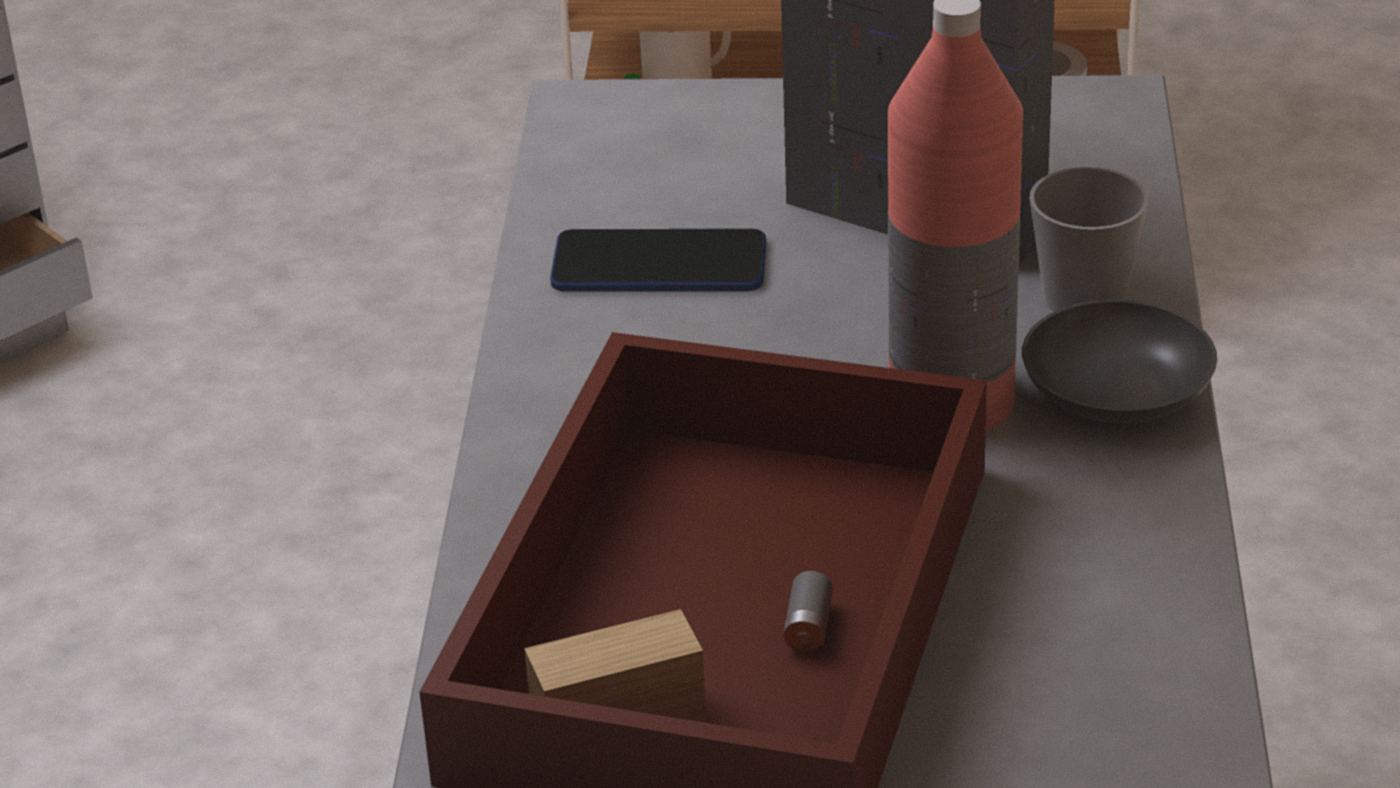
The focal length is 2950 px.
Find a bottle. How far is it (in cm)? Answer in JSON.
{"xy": [955, 212], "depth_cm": 192.3}
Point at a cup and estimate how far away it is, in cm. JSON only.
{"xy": [1086, 233], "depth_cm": 207.9}
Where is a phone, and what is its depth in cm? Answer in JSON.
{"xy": [658, 260], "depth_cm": 220.8}
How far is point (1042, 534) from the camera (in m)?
1.936
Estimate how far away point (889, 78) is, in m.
2.159
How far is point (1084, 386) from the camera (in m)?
2.063
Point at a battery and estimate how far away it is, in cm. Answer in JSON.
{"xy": [808, 612], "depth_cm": 183.6}
